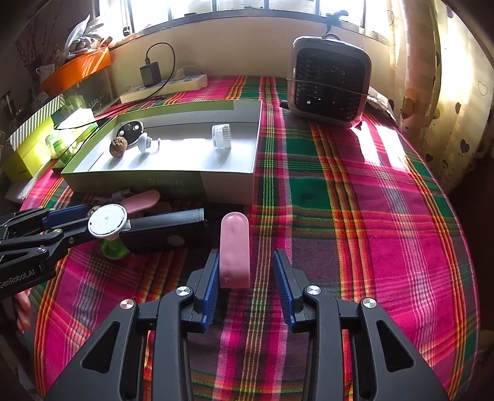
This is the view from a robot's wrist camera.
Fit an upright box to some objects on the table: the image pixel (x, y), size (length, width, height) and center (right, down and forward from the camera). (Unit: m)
1. pink plastic object: [234, 265]; [0.045, 0.017, 0.026]; [-0.007, 0.034, 0.116] m

